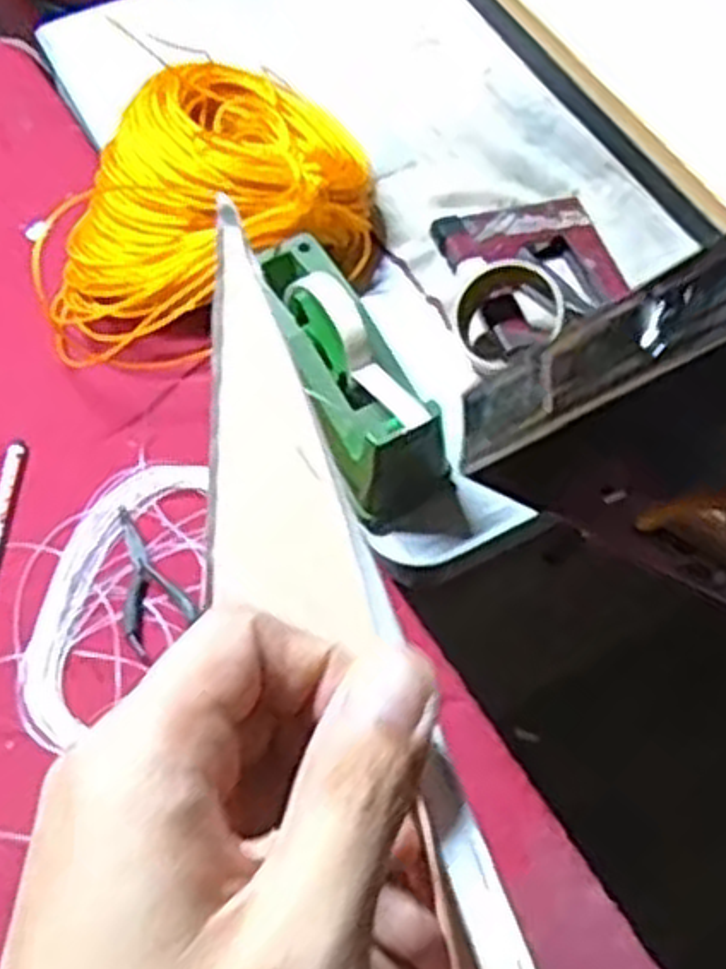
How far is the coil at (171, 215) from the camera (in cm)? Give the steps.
Edge pixels: (35, 241), (380, 241)
Actual size ~ 27.6 cm
Size in the image = 380 - 35 = 345 px
Focal length ~ 1120 px
Distance from the camera = focal length * actual size / size in the image = 1120 * 27.6 / 345 = 89.6 cm
